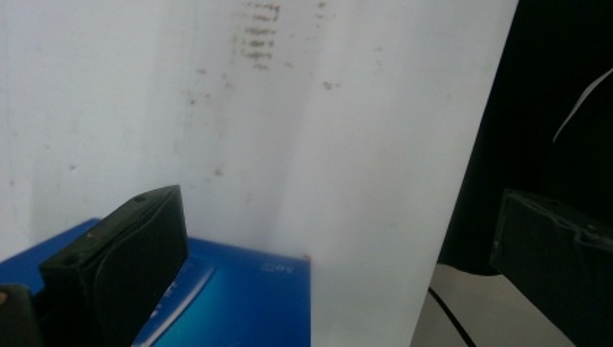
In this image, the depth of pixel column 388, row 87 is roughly thirty-one centimetres.
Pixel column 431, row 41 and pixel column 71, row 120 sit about thirty-seven centimetres from each other.
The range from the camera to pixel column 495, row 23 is thirty centimetres.
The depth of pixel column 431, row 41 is thirty centimetres.
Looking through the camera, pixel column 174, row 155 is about thirty-three centimetres away.
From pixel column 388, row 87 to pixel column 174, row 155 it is twenty-three centimetres.
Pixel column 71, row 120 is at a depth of thirty-two centimetres.
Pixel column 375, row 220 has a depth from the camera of thirty-four centimetres.
